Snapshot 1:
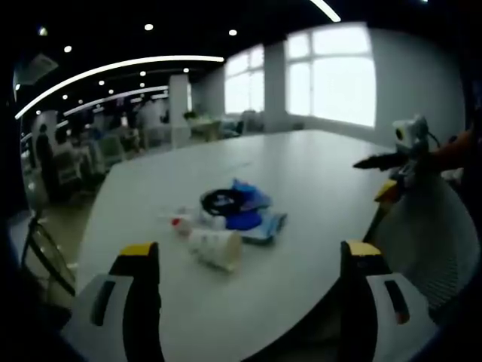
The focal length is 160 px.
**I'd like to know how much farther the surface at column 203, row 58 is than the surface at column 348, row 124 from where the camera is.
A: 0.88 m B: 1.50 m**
B

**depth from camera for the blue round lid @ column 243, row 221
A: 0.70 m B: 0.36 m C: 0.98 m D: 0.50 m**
B

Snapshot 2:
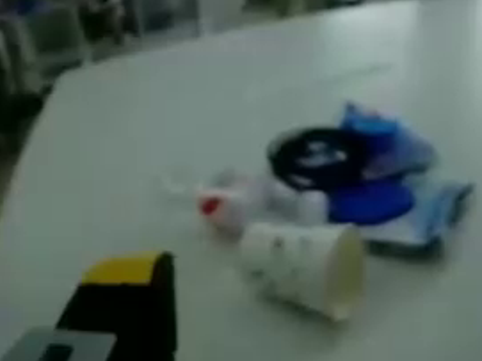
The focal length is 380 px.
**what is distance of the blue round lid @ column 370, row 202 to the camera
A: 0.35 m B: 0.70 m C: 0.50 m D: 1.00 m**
A

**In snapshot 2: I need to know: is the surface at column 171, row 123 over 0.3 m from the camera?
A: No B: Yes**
B

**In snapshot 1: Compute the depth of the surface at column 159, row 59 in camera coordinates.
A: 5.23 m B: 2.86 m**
B

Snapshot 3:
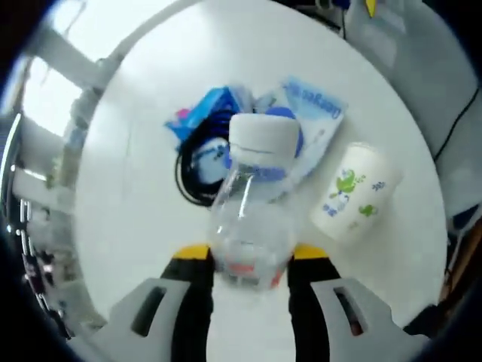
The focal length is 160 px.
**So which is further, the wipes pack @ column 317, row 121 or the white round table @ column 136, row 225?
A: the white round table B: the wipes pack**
A

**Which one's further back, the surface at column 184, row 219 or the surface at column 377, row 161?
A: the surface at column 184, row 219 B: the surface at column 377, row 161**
A

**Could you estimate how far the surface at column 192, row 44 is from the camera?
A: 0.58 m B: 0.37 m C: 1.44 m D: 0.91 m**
B

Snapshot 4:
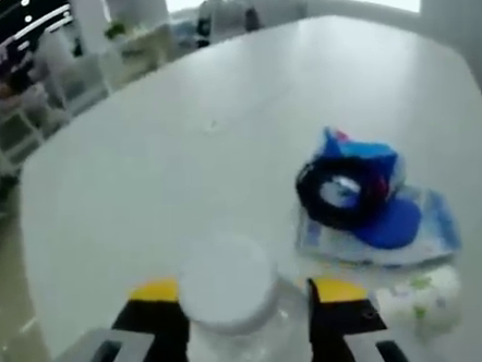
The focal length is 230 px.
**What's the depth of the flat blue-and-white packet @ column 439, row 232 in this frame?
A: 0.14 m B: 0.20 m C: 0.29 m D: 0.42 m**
B

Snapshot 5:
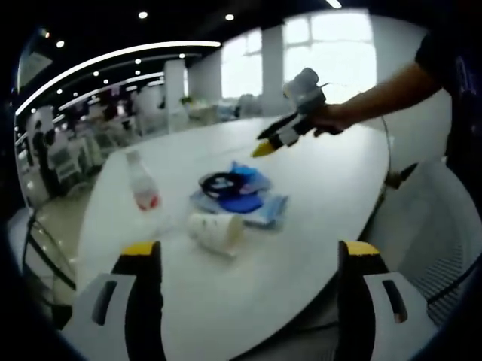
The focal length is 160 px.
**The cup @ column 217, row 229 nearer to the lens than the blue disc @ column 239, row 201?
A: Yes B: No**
A

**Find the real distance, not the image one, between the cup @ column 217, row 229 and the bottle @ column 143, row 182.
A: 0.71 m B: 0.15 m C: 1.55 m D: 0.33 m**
B

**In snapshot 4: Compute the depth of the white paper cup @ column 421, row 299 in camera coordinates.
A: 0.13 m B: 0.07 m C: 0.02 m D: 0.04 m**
A

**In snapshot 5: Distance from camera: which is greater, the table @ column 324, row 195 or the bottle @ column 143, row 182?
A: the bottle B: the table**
B

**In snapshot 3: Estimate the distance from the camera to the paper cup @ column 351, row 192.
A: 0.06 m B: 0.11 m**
B

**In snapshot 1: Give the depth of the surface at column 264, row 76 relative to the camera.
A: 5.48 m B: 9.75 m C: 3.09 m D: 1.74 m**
C

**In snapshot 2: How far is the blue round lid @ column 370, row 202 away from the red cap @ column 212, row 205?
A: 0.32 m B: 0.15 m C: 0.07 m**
B

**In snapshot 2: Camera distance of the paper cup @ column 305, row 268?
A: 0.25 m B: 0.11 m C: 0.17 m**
A

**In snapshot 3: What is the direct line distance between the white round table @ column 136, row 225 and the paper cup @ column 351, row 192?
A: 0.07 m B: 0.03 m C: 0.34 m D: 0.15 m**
C

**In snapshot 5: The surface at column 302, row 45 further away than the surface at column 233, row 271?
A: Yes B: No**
A

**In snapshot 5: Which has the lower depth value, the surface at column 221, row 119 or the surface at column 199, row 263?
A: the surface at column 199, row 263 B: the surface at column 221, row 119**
A

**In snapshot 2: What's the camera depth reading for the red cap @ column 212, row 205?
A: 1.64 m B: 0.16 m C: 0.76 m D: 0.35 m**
D

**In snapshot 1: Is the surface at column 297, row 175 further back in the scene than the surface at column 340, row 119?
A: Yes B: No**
B

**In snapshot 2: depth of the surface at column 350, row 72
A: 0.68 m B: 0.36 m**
A

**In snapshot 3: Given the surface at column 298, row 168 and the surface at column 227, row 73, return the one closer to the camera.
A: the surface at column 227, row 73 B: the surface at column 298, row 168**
B

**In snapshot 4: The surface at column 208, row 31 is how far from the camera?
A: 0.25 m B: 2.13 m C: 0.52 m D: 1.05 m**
B

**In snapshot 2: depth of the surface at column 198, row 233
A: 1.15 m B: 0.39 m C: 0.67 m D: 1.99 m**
B

